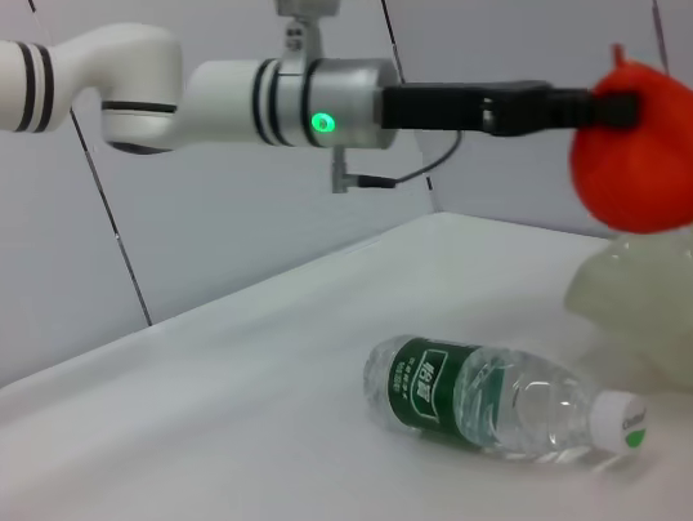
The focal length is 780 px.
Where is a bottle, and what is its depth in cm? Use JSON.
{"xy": [506, 401], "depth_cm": 44.8}
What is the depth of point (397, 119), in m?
0.481
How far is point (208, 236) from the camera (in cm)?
97.0
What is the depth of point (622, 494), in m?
0.409
